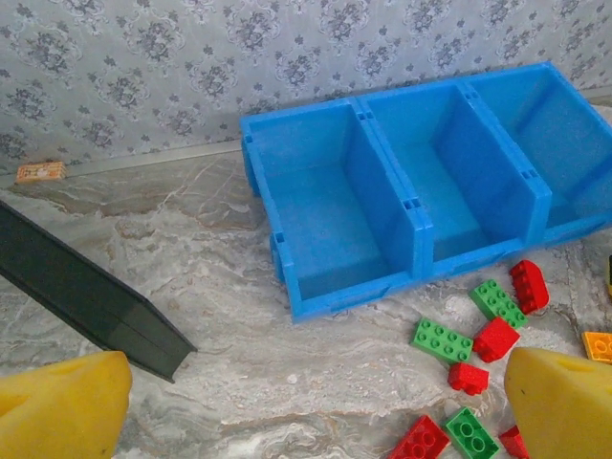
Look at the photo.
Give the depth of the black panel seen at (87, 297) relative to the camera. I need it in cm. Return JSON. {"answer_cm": 26.5}
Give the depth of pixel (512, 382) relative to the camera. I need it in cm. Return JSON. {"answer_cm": 9.1}
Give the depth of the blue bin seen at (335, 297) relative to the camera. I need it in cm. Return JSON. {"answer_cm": 40.8}
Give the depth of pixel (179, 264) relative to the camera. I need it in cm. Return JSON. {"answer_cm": 47.7}
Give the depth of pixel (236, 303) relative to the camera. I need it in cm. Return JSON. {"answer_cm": 45.6}
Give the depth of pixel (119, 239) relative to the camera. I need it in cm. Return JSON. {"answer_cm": 49.0}
